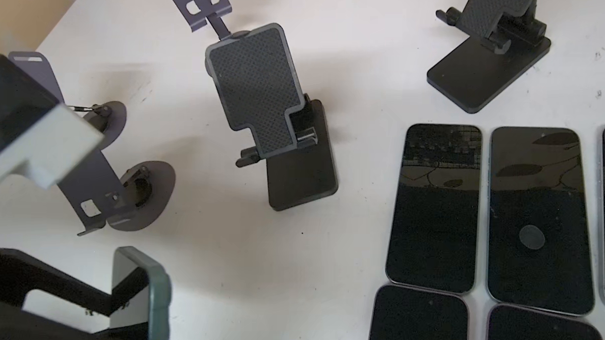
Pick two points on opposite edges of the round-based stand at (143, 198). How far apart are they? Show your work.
Physical size: about 8.1 cm
Edges: (135, 230), (153, 161)
Size in the image = sqrt((153 - 135)^2 + (230 - 161)^2) = 71 px
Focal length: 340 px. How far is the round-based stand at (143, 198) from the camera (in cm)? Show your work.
Depth = focal length * physical size / size in the image = 340 * 8.1 / 71 = 38.8 cm
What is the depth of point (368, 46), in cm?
42.0
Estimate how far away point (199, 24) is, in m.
0.432
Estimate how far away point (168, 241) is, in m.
0.351
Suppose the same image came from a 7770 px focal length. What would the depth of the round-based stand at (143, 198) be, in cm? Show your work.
Depth = focal length * physical size / size in the image = 7770 * 8.1 / 71 = 886.4 cm
